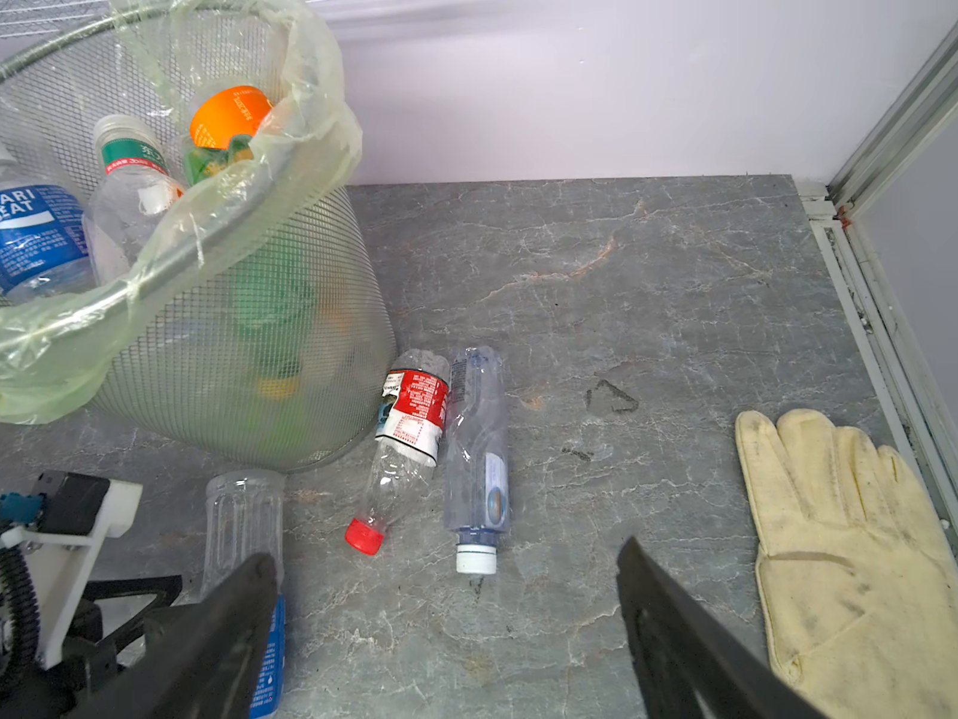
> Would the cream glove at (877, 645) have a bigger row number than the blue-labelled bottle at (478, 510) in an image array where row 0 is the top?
Yes.
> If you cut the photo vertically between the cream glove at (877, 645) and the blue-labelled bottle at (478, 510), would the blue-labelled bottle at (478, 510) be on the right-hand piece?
No.
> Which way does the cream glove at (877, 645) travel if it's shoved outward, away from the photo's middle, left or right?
Right.
